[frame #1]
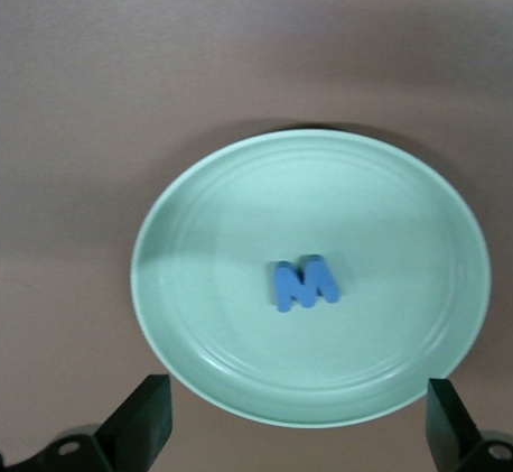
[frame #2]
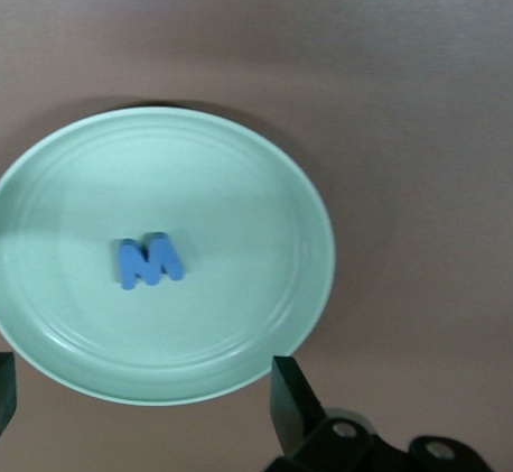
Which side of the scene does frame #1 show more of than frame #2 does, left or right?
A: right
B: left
B
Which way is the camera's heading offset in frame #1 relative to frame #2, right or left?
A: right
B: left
B
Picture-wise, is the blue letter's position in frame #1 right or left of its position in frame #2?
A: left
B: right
B
